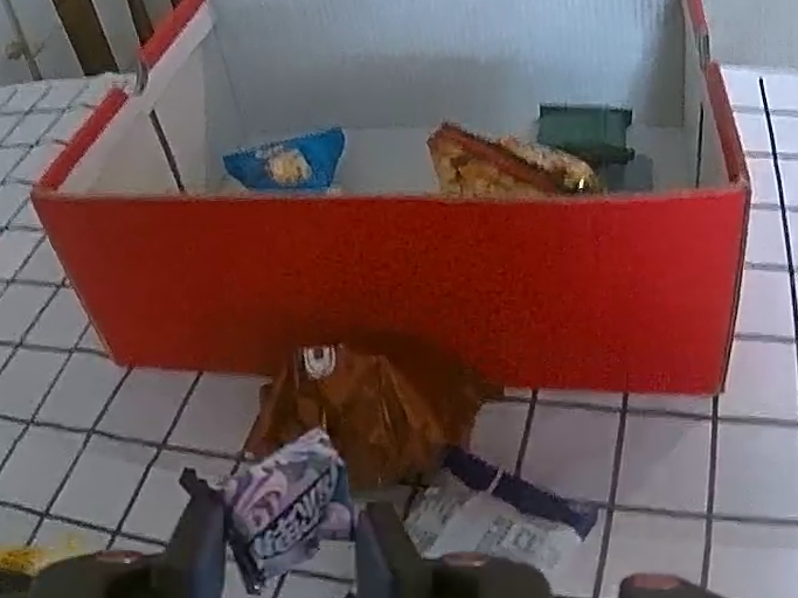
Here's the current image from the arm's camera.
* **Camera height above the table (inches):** 11.3
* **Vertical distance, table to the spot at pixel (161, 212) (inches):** 4.0
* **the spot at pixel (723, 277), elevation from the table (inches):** 2.8
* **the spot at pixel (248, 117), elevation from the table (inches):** 0.6
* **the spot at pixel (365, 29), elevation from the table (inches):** 2.6
